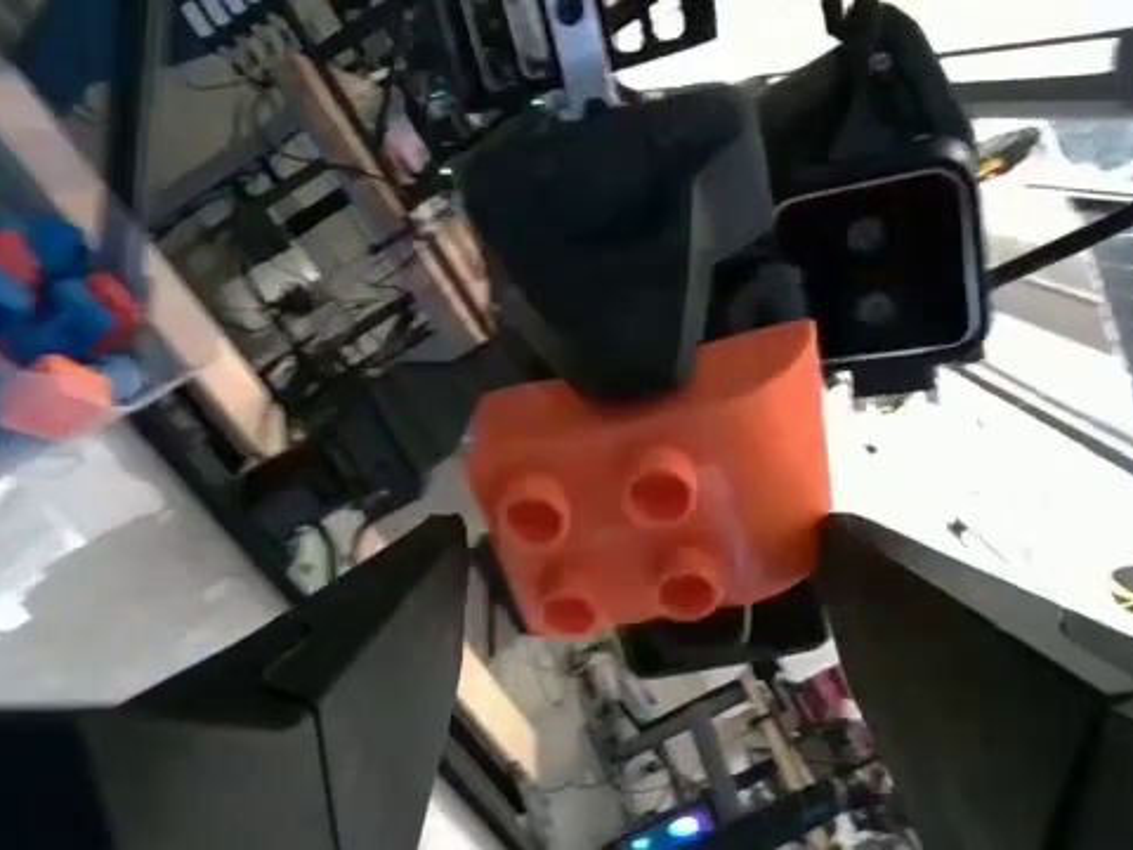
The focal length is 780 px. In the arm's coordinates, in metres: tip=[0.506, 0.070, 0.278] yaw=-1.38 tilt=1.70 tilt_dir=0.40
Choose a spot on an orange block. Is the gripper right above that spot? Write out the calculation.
Orange block: pixel (655, 504)
Going straight down, the gripper lands at: (633, 553)
Gap right in the picture ≈ -0.006 m, ignoring height (the point only appears right of the landing spot because of the viewpoint)
Gap up in the picture ≈ -0.005 m, ignoring height (the point only appears above the landing spot because of the viewpoint)
Picture right, in the arm's axes = (cos(yaw), sin(yaw)) = (cos(-1.38), sin(-1.38)) = (0.190, -0.982)
Picture up, in the arm's axes = (-sin(yaw), cos(yaw)) = (0.982, 0.190)
Move = gap right * picture right + gap up * picture up = -0.006 * (0.190, -0.982) + (-0.005) * (0.982, 0.190) = (-0.006, 0.005) m
Goal = tip + move = (0.506, 0.070) + (-0.006, 0.005) = (0.500, 0.075) m
Length of the move = sqrt((-0.006)^2 + 0.005^2) = 0.008 m
Lined up (within 0.02 m)? 0.008 < 0.02, so yes
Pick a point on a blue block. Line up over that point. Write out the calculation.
Blue block: pixel (57, 244)
Going straight down, the gripper lands at: (633, 553)
Gap right in the picture ≈ -0.212 m
Gap up in the picture ≈ 0.306 m
Picture right, in the arm's axes = (cos(yaw), sin(yaw)) = (cos(-1.38), sin(-1.38)) = (0.190, -0.982)
Picture up, in the arm's axes = (-sin(yaw), cos(yaw)) = (0.982, 0.190)
Move = gap right * picture right + gap up * picture up = -0.212 * (0.190, -0.982) + 0.306 * (0.982, 0.190) = (0.260, 0.266) m
Goal = tip + move = (0.506, 0.070) + (0.260, 0.266) = (0.766, 0.336) m
Length of the move = sqrt(0.260^2 + 0.266^2) = 0.372 m
Lined up already (within 0.02 m)? 0.372 >= 0.02, so no
